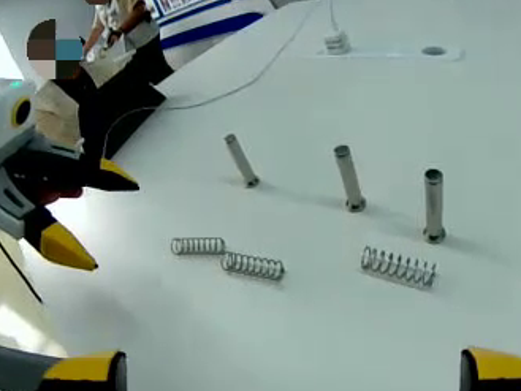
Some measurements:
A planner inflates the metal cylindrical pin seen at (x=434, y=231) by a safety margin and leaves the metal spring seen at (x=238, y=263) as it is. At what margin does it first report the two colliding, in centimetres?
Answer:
10.5 centimetres
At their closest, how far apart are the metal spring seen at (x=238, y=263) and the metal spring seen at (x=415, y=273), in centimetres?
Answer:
5.7 centimetres
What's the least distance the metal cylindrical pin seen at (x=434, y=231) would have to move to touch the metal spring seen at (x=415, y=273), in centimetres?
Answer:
2.2 centimetres
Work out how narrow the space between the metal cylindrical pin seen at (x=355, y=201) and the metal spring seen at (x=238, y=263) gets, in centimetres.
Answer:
7.0 centimetres
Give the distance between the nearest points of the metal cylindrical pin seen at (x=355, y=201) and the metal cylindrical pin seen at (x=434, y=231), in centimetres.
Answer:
5.8 centimetres
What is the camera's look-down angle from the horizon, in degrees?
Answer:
37°
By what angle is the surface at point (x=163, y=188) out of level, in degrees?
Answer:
0°
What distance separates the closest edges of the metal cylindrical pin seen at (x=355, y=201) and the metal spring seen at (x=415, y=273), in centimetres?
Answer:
4.9 centimetres
